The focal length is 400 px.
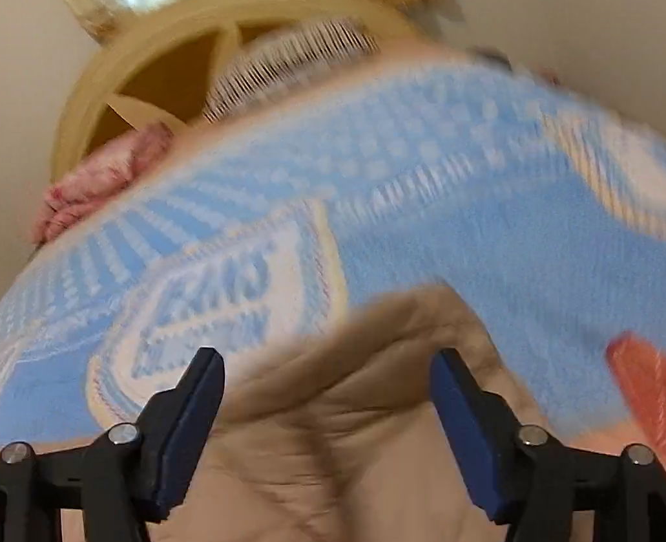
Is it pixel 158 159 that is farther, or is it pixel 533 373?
pixel 158 159

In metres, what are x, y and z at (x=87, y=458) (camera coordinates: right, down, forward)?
(-0.049, 0.038, 0.062)

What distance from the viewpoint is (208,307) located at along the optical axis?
422 mm

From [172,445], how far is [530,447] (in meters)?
0.074

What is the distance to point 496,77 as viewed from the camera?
2.013 feet

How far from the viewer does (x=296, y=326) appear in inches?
13.63

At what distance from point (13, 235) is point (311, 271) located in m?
2.309

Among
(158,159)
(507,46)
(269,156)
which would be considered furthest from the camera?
(507,46)

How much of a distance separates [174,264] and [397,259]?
338mm

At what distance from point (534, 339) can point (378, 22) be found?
147.3cm

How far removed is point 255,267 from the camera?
0.446 m

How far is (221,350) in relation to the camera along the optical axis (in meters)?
0.361

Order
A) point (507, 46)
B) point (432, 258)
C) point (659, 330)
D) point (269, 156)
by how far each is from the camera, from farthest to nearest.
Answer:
point (507, 46) > point (269, 156) > point (432, 258) > point (659, 330)

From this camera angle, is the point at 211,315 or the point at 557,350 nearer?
the point at 557,350

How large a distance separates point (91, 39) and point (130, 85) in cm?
32.6

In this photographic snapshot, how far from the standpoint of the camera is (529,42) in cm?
140.2

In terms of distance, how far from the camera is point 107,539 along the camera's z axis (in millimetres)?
45

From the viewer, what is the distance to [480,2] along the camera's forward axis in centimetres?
131.2

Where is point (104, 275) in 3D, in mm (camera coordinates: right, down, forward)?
(-406, 12, 628)

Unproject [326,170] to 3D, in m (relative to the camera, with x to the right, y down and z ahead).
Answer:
(-0.009, -0.148, 0.576)

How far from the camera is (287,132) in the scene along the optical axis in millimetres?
820

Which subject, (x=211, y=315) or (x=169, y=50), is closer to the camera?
(x=211, y=315)

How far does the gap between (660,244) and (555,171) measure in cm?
15.0
